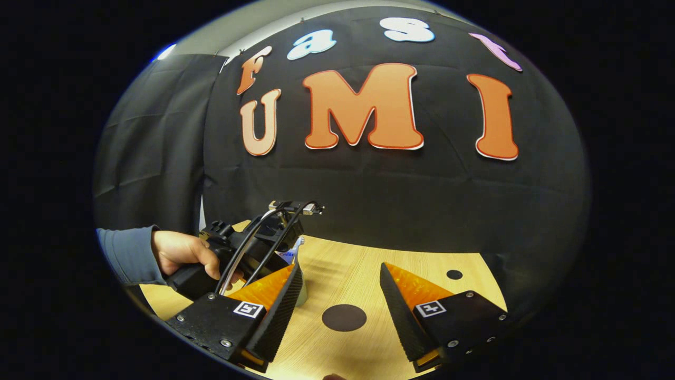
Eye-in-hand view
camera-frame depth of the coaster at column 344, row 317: 0.275 metres
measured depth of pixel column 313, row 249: 0.586 metres
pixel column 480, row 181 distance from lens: 0.341 metres
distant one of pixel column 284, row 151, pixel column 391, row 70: pixel column 284, row 151
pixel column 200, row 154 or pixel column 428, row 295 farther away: pixel column 200, row 154
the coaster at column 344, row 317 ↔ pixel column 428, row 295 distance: 0.306 metres
